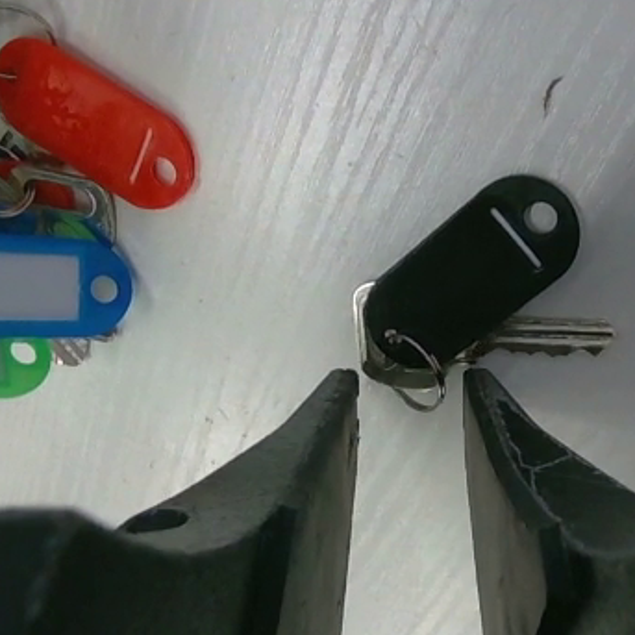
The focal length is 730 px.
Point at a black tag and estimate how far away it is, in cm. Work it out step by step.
Pixel: (508, 243)
Edge pixels: (383, 350), (565, 196)
Span in the image = √((565 - 383)² + (350 - 196)²) = 238 px
Real span ≈ 4.7 cm
Distance = focal length · real span / span in the image = 730 · 4.7 / 238 = 14.4 cm
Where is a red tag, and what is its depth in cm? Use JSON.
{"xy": [89, 121], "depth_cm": 15.1}
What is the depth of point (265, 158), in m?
0.146
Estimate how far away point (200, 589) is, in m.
0.046
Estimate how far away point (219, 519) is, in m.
0.073
